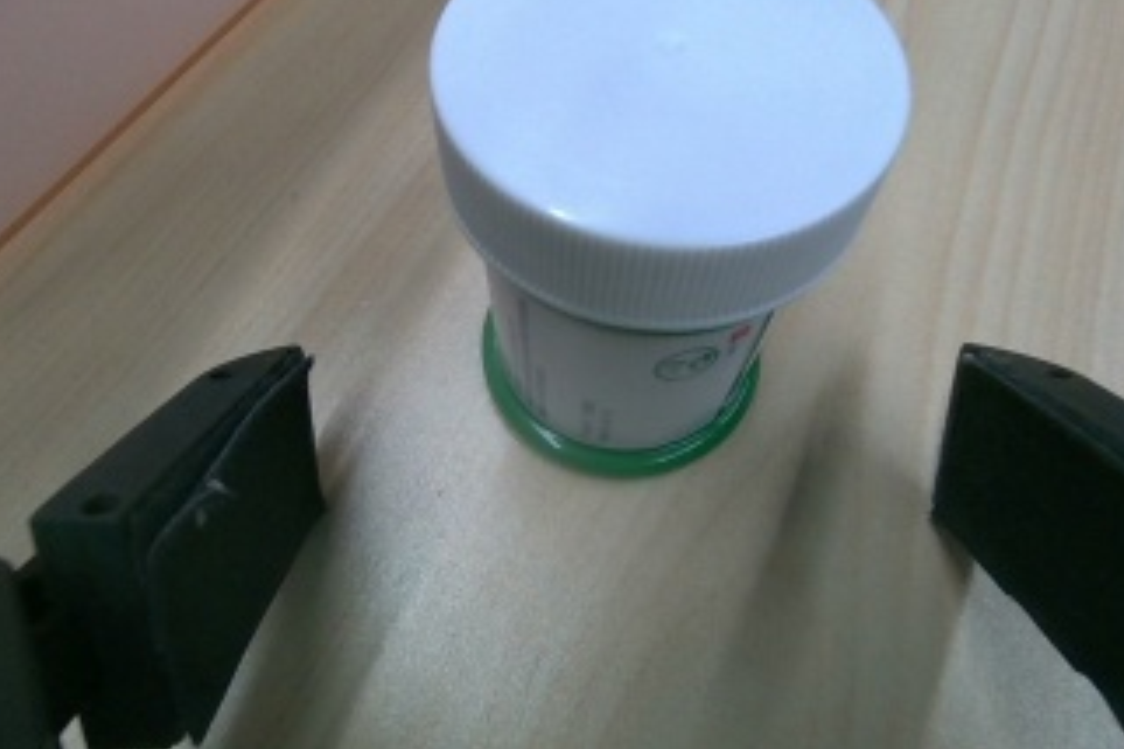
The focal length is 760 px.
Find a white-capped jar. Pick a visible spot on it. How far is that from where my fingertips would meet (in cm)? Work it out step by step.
Where the fingertips would meet: at (618, 386), depth ≈ 11.4 cm
White-capped jar: at (653, 180), depth ≈ 5.8 cm
Ahead = object depth − fingertip depth = 5.8 − 11.4 = -5.6 cm
Right of the fingertips ≈ -0.2 cm
Down from the fingertips ≈ -1.9 cm
Distance = √(ahead² + right² + down²) = √((-5.6)² + (-0.2)² + (-1.9)²) = 5.9 cm
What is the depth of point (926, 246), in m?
0.125
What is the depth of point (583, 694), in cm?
9.3
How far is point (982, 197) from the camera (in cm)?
13.0
